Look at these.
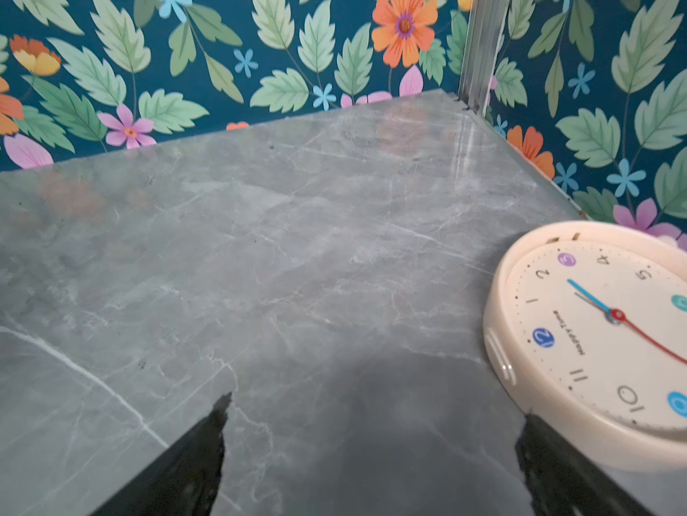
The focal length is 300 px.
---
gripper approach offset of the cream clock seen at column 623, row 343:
5.9 centimetres
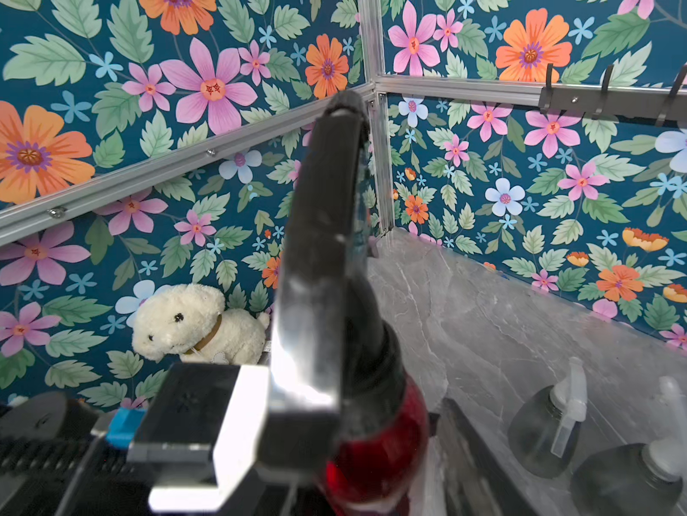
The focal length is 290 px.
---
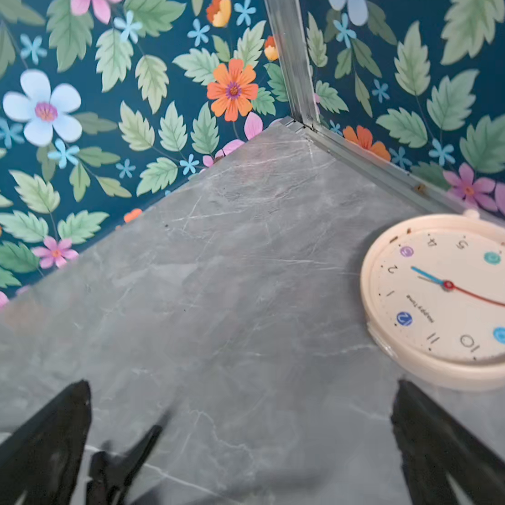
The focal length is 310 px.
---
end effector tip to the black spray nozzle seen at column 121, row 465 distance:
22.7 centimetres
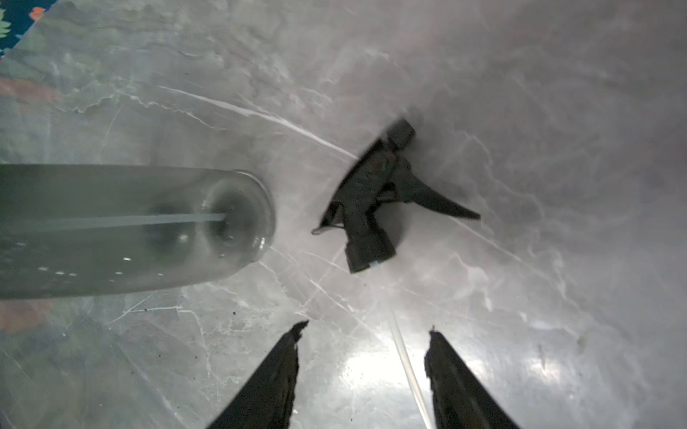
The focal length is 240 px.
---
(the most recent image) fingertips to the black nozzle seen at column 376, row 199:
right: 1.2 centimetres, then up: 2.4 centimetres, then forward: 7.7 centimetres
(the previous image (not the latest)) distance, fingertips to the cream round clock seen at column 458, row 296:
20.6 centimetres
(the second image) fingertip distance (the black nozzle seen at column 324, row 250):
7.0 centimetres
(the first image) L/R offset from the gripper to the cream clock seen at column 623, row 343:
right: 13.3 centimetres
